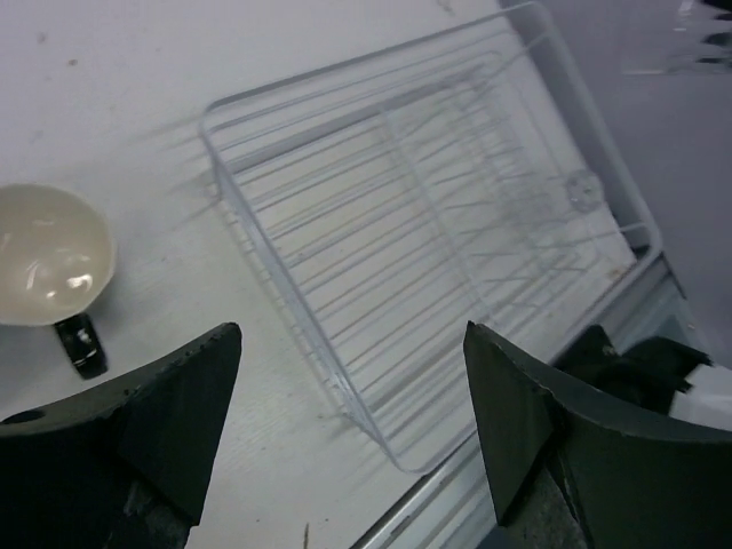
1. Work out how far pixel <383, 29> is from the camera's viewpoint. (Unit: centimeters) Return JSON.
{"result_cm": 52}
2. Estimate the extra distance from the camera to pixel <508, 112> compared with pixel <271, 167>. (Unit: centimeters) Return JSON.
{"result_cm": 15}
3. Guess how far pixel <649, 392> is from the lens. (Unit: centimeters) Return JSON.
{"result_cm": 41}
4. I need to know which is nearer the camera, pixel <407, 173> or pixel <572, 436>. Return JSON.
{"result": "pixel <572, 436>"}
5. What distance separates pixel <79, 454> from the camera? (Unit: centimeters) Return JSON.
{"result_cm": 7}
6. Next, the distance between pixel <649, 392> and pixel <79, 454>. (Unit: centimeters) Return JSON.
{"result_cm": 46}
